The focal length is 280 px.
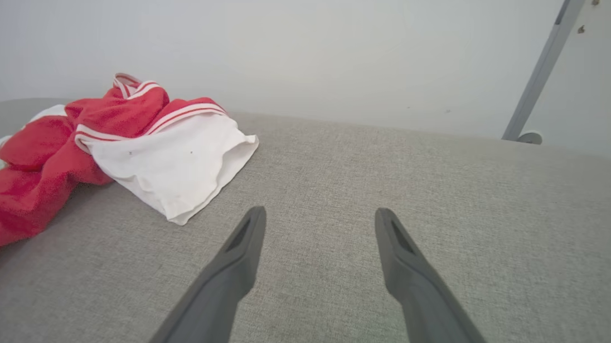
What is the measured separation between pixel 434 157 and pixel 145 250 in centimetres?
27.1

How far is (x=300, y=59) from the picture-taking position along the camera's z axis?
45.0cm

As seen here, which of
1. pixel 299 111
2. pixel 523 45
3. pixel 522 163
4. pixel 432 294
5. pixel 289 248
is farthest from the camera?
pixel 299 111

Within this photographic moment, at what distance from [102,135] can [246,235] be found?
23.0 cm

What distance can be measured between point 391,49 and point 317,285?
0.370m

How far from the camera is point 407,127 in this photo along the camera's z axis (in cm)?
48.2

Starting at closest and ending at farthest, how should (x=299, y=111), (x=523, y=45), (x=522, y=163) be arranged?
(x=522, y=163), (x=523, y=45), (x=299, y=111)

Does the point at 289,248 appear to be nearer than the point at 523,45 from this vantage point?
Yes

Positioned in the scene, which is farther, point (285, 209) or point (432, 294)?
point (285, 209)

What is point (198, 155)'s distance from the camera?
262mm

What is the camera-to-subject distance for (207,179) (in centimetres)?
24.6

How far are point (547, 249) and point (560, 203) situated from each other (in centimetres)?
6.2

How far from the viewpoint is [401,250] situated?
8.2 cm

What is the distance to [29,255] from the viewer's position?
0.214 metres

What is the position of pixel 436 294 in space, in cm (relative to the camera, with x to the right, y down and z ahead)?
(3.2, 3.1, 6.7)

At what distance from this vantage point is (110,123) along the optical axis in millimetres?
257

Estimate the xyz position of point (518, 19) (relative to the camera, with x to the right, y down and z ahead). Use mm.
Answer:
(292, -209, 353)

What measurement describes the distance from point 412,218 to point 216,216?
0.520ft

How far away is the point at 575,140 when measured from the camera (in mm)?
454

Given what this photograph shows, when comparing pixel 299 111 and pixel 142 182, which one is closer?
pixel 142 182

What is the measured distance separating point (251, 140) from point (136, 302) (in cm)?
16.4

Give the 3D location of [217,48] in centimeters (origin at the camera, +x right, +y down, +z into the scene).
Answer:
(-15.0, -21.0, 46.8)

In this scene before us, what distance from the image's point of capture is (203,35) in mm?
459
